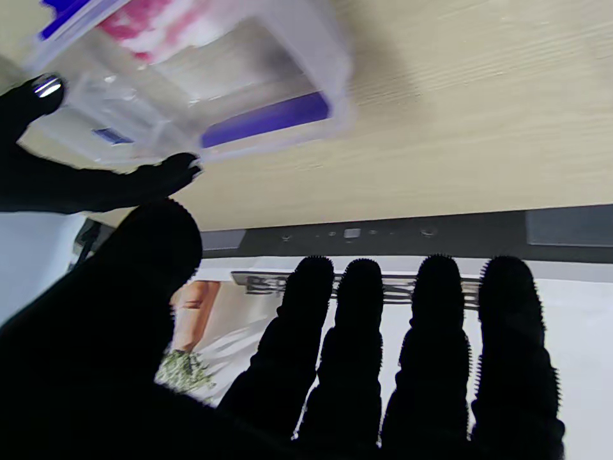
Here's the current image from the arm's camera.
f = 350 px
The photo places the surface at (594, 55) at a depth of 23 centimetres.
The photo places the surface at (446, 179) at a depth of 40 centimetres.
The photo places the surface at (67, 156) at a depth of 51 centimetres.
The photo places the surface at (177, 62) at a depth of 29 centimetres.
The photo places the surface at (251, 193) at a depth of 53 centimetres.
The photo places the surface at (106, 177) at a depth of 29 centimetres.
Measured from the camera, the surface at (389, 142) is 35 centimetres away.
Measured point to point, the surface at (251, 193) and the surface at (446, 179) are 27 centimetres apart.
